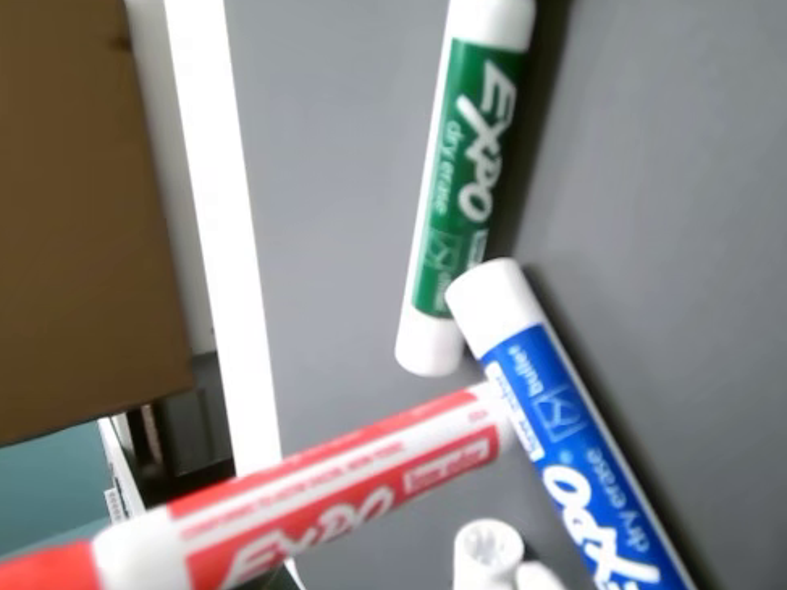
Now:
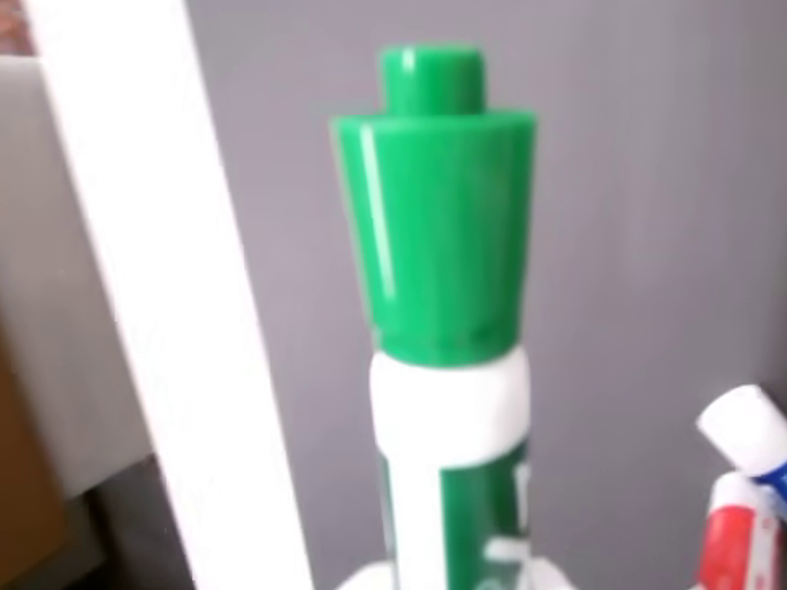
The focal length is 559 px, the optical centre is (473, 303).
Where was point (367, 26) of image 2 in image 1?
out of view
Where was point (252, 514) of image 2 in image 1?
[246, 374]
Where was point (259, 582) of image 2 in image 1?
[254, 440]
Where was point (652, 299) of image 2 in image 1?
hidden
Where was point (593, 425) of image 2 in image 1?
hidden
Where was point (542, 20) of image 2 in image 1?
out of view
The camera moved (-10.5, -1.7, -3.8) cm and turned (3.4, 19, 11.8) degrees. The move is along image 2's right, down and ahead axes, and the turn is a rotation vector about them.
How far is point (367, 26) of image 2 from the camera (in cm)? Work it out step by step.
In image 1: out of view, so can't triangulate
Estimated depth ≈ 17.5 cm
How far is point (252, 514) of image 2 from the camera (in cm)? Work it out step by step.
In image 1: (246, 374)
Lens distortion: small
Corrected for the turn = (246, 374) rotated by (-3.4, -19, -11.8) degrees = (12, 506)
Parallax in x = 12 - 252 = -240 px
Pixels from centre = 12 - 473 = -461 px
Depth = (focal length * move right - pixels from centre * move ahead) / parallax = (559 * (-10.5) - (-461) * (-3.8)) / (-240) = (-5869.5 - 1751.8) / (-240) = -7621.3 / (-240) = 31.8 cm
